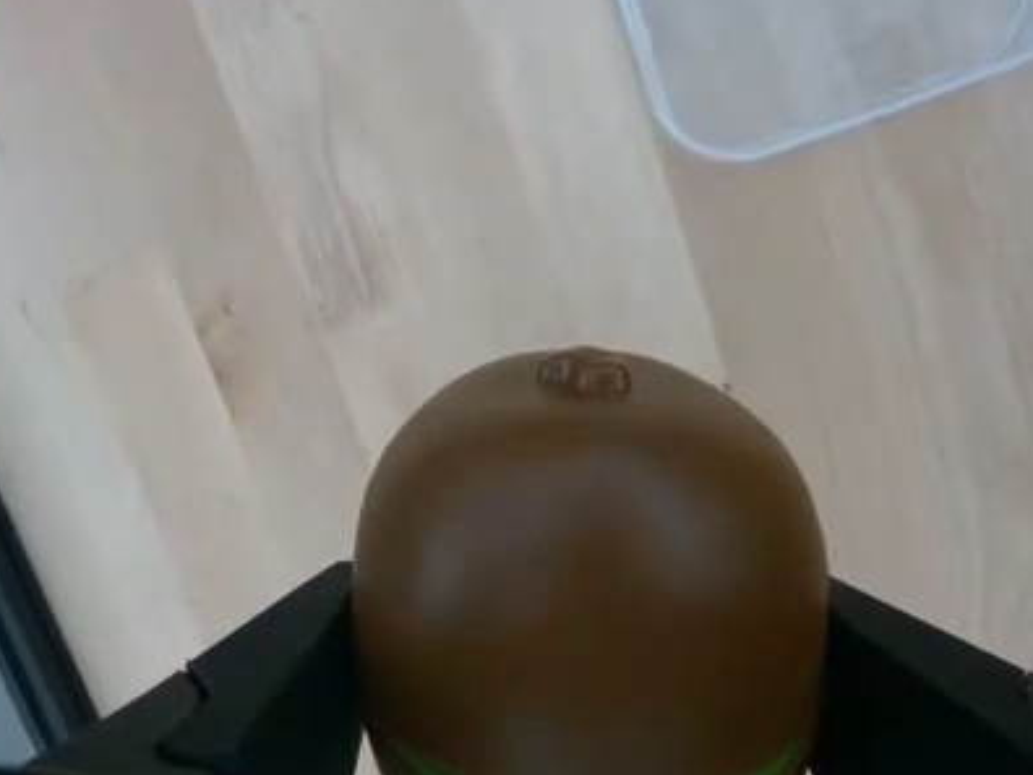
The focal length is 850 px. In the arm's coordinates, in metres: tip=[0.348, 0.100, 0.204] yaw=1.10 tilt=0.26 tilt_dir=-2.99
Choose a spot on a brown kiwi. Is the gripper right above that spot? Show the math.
Brown kiwi: at (588, 627)
Going straight down, the gripper lands at: (591, 612)
Gap right in the image ≈ 0.002 m
Gap up in the image ≈ 0.009 m
Image right, in the arm's axes = (cos(yaw), sin(yaw)) = (cos(1.10), sin(1.10)) = (0.454, 0.891)
Image up, in the arm's axes = (-sin(yaw), cos(yaw)) = (-0.891, 0.454)
Move = gap right × image right + gap up × image up = 0.002 × (0.454, 0.891) + 0.009 × (-0.891, 0.454) = (-0.007, 0.006) m
Target = tip + move = (0.348, 0.100) + (-0.007, 0.006) = (0.341, 0.106) m
Length of the move = √((-0.007)² + 0.006²) = 0.009 m
Lined up (within 0.02 m)? 0.009 < 0.02, so yes
